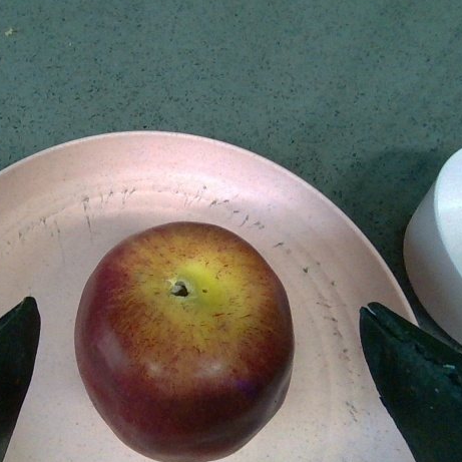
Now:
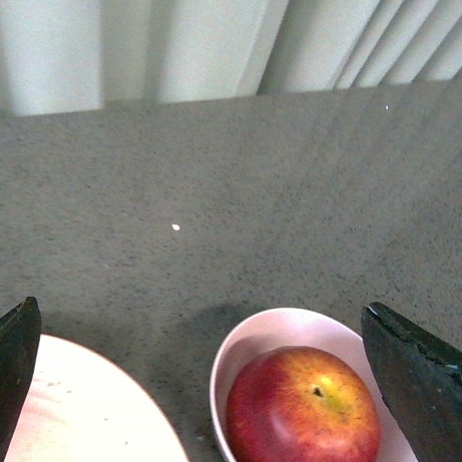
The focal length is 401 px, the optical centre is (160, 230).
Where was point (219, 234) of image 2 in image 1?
[401, 73]
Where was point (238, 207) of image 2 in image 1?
[423, 47]
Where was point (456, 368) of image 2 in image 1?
on the gripper
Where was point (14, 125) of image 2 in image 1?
out of view
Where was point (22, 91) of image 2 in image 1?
out of view
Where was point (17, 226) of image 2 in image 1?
[159, 48]
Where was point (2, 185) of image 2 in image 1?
[139, 6]
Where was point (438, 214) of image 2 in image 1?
out of view
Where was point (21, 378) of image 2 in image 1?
on the gripper
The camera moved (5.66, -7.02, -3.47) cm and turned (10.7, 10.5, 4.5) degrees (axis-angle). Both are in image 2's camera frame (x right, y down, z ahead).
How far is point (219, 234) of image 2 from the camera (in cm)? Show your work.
In image 1: (401, 73)
Lens distortion: small
With the camera's turn undone = (401, 73) rotated by (-10.7, -10.5, -4.5) degrees = (292, 150)
Shift in y = 150 - 234 = -84 px
Pixels from centre = 150 - 230 = -80 px
Depth = (focal length × move down - pixels from centre × move ahead) / shift = (401 × (-7.02) - (-80) × (-3.47)) / (-84) = (-2815.02 - 277.6) / (-84) = -3092.62 / (-84) = 36.8 cm
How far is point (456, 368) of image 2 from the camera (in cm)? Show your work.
In image 1: it moves with the camera, so can't triangulate
Depth by eye ≈ 7.3 cm
